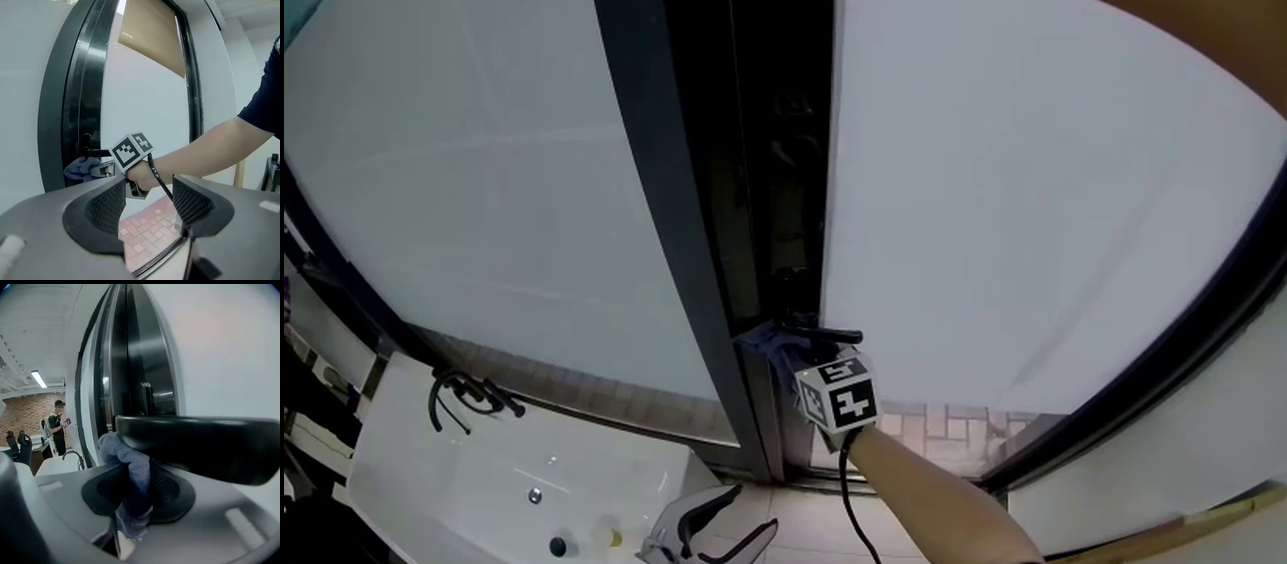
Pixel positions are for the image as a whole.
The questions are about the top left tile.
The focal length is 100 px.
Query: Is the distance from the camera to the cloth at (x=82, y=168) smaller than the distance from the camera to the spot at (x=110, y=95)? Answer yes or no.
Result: yes
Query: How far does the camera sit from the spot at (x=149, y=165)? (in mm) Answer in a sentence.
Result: The range from the camera to the spot at (x=149, y=165) is 241 millimetres.
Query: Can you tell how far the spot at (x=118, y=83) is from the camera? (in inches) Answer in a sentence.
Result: From the lens, the spot at (x=118, y=83) is about 15.5 inches away.
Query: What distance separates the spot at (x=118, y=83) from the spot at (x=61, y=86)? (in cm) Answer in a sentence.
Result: Measured in 3D, the distance from the spot at (x=118, y=83) to the spot at (x=61, y=86) is 22.7 centimetres.
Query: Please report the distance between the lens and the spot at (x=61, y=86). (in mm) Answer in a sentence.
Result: The spot at (x=61, y=86) has a depth from the camera of 231 millimetres.
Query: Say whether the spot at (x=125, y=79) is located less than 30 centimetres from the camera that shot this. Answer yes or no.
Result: no
